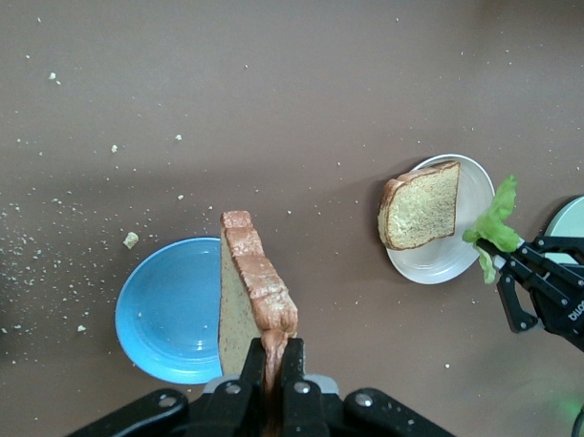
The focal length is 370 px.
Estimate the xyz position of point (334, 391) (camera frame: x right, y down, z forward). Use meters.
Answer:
(0.014, 0.058, 0.123)

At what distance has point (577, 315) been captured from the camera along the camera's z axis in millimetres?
358

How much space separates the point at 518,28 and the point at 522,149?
0.179 m

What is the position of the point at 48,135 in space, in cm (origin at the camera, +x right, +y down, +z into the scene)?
(-24.9, -8.4, 38.0)

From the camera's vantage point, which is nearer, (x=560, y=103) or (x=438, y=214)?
(x=438, y=214)

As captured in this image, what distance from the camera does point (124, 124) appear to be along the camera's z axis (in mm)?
400

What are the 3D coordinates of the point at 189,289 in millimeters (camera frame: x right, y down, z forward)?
(-127, 88, 461)

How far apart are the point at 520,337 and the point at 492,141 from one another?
0.390m

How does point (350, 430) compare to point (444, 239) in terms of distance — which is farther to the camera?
point (444, 239)

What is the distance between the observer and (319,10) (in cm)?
43.4

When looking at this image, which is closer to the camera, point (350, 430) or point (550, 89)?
point (350, 430)

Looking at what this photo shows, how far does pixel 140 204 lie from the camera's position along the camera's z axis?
1.393 ft

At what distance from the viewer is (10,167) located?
377mm

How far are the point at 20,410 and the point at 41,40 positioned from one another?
0.412 m

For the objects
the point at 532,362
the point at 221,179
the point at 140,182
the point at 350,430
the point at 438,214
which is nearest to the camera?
the point at 350,430

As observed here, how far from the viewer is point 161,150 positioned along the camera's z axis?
417mm

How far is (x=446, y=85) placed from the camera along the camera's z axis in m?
0.511

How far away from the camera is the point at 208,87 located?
0.416 metres

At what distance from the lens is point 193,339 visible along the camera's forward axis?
47.9cm

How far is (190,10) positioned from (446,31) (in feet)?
1.090

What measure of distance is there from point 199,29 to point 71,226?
0.841 ft

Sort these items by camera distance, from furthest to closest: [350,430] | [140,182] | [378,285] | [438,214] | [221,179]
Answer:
1. [378,285]
2. [438,214]
3. [221,179]
4. [140,182]
5. [350,430]

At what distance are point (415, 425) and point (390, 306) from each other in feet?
1.644
